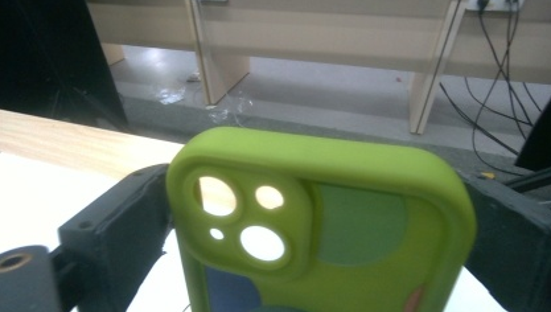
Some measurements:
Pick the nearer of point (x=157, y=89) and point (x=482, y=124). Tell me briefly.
Point (x=482, y=124) sits closer.
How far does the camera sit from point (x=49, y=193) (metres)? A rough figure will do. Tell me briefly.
Its depth is about 0.3m.
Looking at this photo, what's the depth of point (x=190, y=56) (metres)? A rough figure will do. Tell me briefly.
Around 2.4m.
